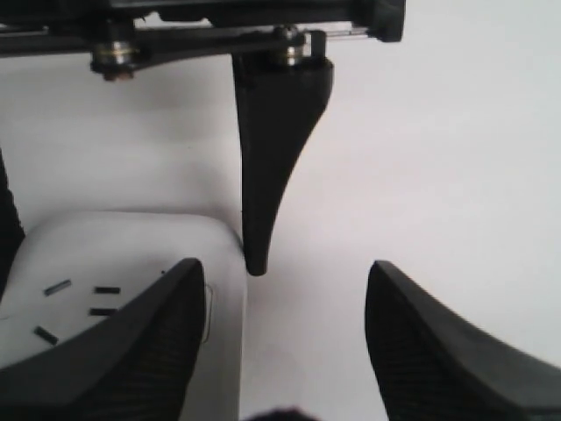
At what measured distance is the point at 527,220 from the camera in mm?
183

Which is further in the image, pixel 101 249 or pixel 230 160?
pixel 230 160

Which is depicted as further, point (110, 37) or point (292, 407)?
point (292, 407)

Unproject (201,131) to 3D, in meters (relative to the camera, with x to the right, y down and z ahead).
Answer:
(-0.034, -0.026, 0.187)

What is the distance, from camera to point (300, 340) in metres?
0.154

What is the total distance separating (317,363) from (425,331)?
0.080 metres

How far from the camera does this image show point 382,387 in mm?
105

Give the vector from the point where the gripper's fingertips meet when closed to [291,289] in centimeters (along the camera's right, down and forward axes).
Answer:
(0.3, 0.3, 4.1)

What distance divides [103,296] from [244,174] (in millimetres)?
55

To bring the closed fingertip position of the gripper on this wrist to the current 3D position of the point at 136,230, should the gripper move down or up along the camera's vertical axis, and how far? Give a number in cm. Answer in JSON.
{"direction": "up", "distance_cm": 2.2}

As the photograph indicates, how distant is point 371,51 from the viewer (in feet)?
0.705

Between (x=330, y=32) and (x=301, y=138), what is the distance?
0.091ft

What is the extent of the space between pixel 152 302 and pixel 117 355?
2.1 cm

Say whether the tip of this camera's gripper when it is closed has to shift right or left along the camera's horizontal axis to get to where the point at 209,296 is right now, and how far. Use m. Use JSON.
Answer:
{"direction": "left", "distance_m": 0.023}

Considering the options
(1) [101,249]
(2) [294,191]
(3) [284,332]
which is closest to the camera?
(1) [101,249]

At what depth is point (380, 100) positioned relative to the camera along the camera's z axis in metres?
0.203

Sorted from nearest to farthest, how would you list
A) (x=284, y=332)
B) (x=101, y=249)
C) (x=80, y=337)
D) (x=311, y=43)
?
(x=80, y=337)
(x=311, y=43)
(x=101, y=249)
(x=284, y=332)

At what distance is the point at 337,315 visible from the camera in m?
0.159

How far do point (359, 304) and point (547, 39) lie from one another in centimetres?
17.8

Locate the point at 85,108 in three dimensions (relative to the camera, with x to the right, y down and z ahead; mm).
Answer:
(-83, -36, 186)

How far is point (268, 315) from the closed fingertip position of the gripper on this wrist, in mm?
38

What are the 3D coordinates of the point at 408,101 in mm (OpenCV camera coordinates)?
(60, -43, 204)

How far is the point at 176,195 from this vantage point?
0.173 m

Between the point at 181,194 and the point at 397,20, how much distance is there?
10.3 cm

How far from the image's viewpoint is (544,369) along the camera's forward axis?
66 mm

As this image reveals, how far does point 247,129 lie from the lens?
0.108 metres

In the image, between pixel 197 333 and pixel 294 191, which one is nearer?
pixel 197 333
